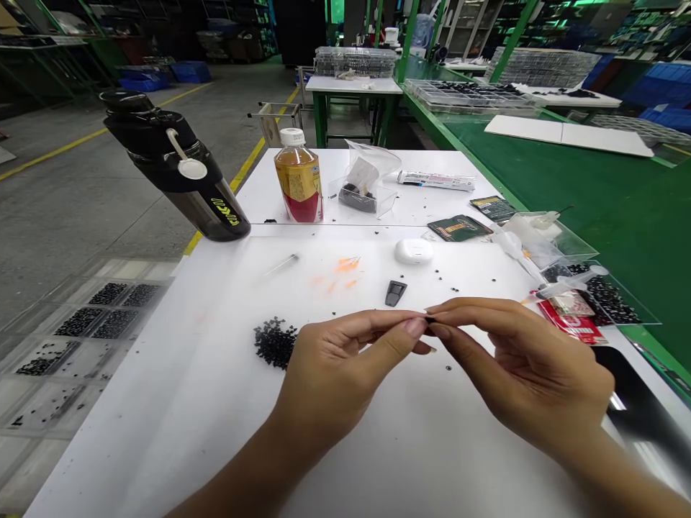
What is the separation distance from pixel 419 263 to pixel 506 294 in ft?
0.419

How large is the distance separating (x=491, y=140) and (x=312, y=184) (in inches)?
32.51

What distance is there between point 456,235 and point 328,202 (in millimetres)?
270

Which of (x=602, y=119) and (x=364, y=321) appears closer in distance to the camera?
(x=364, y=321)

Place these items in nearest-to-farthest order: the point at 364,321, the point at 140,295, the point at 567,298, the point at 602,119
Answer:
1. the point at 364,321
2. the point at 567,298
3. the point at 140,295
4. the point at 602,119

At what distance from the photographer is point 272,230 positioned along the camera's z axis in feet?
1.325

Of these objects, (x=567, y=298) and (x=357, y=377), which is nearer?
(x=357, y=377)

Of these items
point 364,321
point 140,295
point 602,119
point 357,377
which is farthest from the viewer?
point 602,119

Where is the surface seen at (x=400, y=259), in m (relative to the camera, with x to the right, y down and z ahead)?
(0.082, 0.000, 0.330)

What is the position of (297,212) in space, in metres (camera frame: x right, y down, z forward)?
(-0.083, -0.108, 0.394)

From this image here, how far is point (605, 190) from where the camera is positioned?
59.6 cm

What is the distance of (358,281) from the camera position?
30.9 cm

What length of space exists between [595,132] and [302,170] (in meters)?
1.313

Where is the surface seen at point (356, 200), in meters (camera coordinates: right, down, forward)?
(0.022, -0.155, 0.443)

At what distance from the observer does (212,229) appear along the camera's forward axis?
37.1 centimetres

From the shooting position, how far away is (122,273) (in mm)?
656

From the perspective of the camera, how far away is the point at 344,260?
33.6 centimetres

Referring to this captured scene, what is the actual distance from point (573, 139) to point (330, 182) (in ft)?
3.435

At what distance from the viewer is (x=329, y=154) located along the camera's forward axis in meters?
0.517

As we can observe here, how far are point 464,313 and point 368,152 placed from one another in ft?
1.168

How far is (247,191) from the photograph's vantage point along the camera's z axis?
503 mm

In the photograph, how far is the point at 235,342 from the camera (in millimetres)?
255
